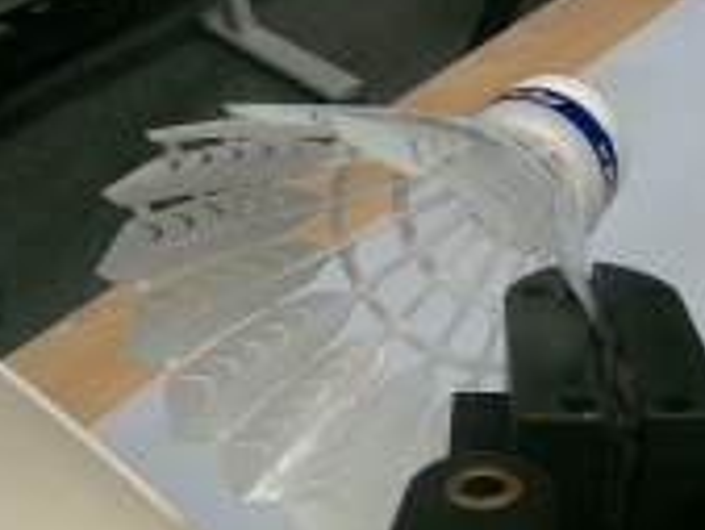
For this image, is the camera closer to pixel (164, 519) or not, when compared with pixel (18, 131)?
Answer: Yes
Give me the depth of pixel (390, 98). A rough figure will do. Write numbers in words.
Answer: One hundred seventy-eight centimetres
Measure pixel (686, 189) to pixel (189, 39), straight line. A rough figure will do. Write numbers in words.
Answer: One hundred seventy-five centimetres
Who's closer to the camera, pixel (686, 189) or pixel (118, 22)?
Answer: Pixel (686, 189)
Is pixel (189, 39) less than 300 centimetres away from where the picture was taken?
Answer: Yes
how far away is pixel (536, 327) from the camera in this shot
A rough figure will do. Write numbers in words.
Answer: Ten centimetres
